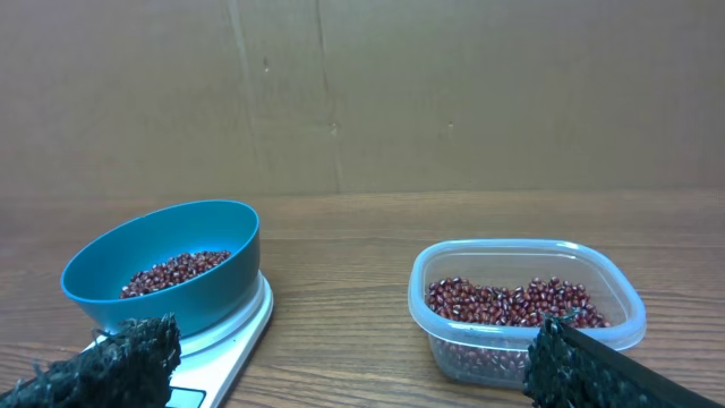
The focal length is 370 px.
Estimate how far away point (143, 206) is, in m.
0.699
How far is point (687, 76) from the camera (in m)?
0.487
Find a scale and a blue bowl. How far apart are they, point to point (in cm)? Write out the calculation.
Scale: at (218, 349), depth ≈ 31.4 cm
Blue bowl: at (215, 224), depth ≈ 41.1 cm
Gap in the image plane ≈ 10.9 cm
Depth gap = 41.1 − 31.4 = 9.7 cm
Straight-line distance = √(gap in the image plane² + depth gap²) = √(10.9² + 9.7²) = 14.6 cm
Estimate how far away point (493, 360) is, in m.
0.255
